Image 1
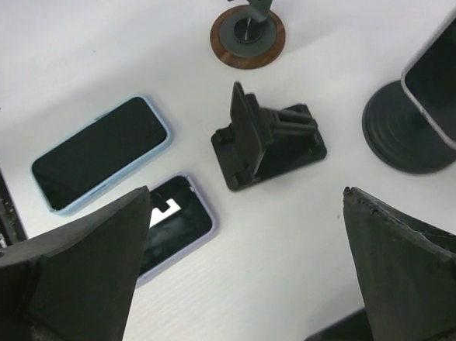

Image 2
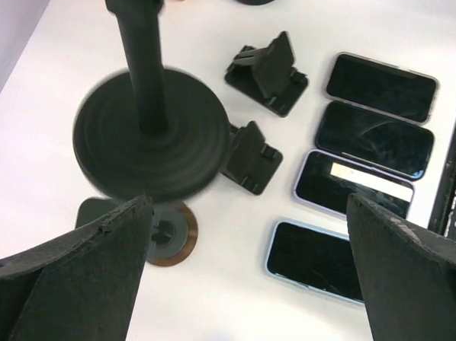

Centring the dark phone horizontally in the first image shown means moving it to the right.
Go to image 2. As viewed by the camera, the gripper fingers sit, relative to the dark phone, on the left.
